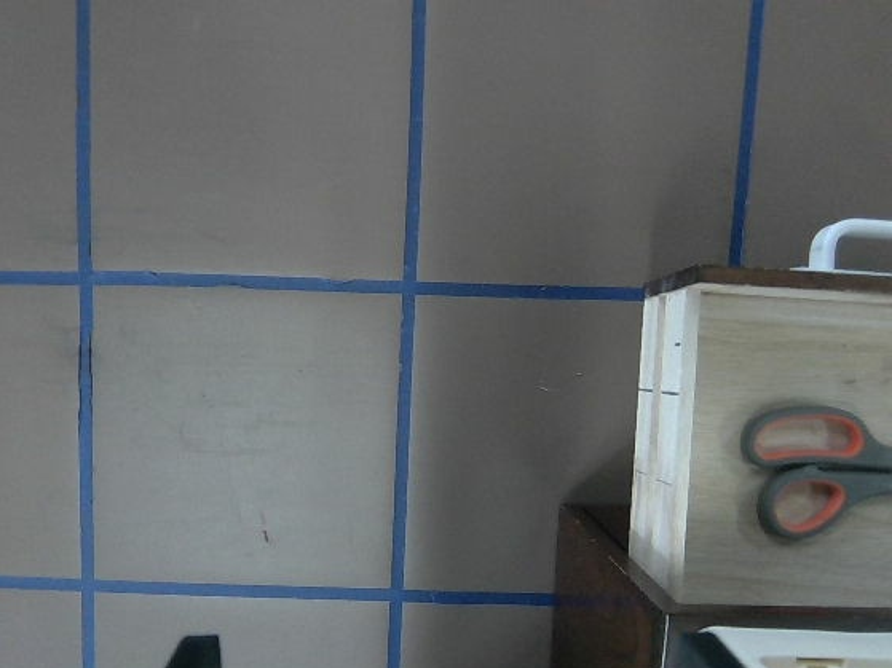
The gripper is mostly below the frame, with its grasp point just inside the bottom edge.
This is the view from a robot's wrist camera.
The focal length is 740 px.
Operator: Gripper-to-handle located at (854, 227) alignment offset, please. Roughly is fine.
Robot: right 0.24 metres and up 0.12 metres
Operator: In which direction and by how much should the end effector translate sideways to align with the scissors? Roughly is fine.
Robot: right 0.25 metres
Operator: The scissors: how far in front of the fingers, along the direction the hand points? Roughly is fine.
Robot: 0.27 metres
